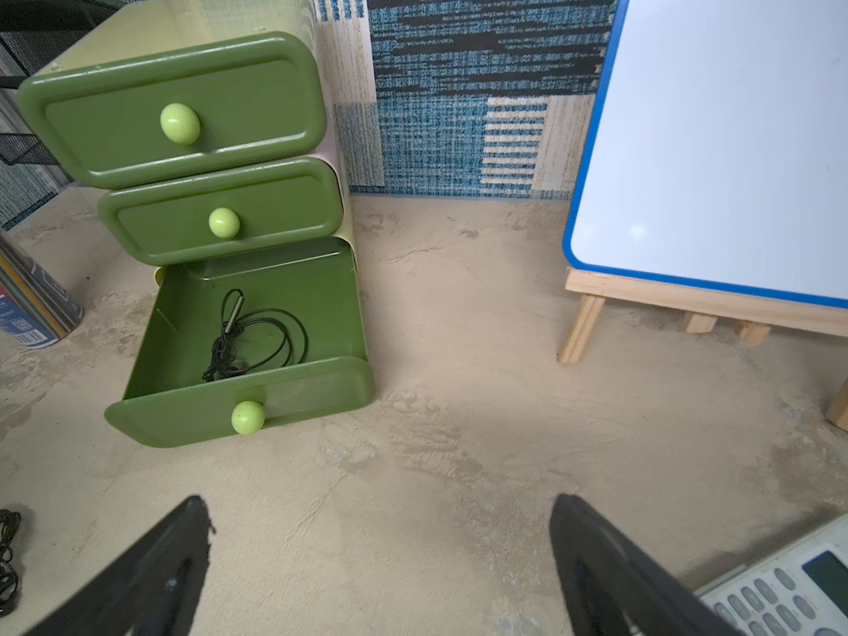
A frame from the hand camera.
Q1. Which side of the image centre has room free of the calculator, right or left?
A1. left

Q2. If the camera pans steadily, which direction, right or left, makes the whiteboard at (735, 186) drop out of view soonest?
A2. left

Q3. Which vertical edge of the picture, left or right, is nearest to the calculator?
A3. right

Q4. Sharing only one half of the picture, right or left, which half would mostly leave out the drawer at (280, 200)?
A4. right

Q5. Seen from the camera, to align the gripper with the round green knob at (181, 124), should I move the gripper right or left?
A5. left

